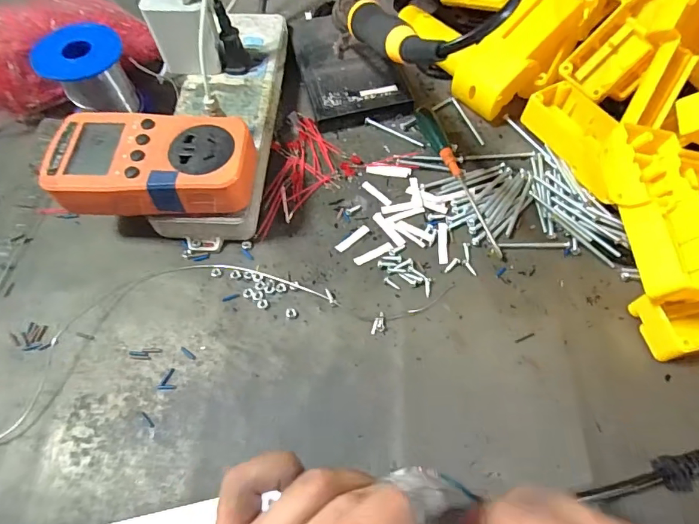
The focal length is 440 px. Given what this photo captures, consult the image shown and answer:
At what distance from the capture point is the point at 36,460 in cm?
26.0

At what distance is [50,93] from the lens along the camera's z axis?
0.382 m

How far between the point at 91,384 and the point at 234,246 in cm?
12.8

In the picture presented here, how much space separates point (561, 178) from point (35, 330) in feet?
1.313

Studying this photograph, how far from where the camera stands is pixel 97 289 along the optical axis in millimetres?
310

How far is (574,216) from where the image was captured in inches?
12.90

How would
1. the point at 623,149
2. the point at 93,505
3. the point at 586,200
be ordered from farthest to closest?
1. the point at 586,200
2. the point at 623,149
3. the point at 93,505

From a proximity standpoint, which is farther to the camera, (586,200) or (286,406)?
(586,200)

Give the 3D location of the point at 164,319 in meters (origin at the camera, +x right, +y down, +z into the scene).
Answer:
(-0.126, 0.039, 0.302)

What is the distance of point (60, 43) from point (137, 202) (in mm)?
164

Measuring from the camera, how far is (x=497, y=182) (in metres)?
0.344

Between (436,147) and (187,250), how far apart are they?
21.1 cm

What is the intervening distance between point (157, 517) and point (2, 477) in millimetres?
99

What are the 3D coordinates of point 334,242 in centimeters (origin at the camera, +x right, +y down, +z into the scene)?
(-1.1, -1.5, 32.8)

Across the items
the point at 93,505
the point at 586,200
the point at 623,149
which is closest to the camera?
the point at 93,505

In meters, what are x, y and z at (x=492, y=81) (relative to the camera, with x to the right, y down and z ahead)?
(0.118, -0.149, 0.358)

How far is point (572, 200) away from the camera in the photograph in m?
0.333

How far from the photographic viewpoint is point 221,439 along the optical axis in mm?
265

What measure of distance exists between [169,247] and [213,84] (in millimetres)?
140

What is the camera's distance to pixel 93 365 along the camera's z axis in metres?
0.289

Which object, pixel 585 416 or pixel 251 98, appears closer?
pixel 585 416

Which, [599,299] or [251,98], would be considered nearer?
[599,299]

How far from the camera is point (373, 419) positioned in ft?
0.882
